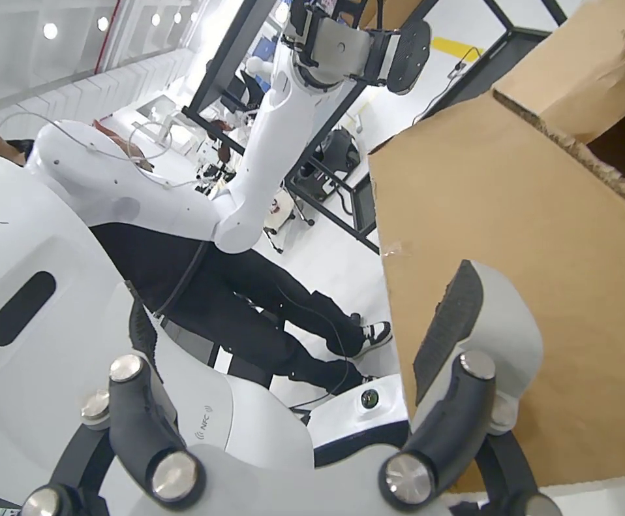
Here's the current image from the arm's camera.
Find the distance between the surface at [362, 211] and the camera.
approximately 1057 mm
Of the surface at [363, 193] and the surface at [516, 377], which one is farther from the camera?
the surface at [363, 193]
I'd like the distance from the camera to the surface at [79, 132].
approximately 411 mm
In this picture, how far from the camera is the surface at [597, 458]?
approximately 101 mm
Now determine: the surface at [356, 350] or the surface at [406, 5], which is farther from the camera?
the surface at [356, 350]
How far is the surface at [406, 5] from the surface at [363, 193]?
approximately 553 mm
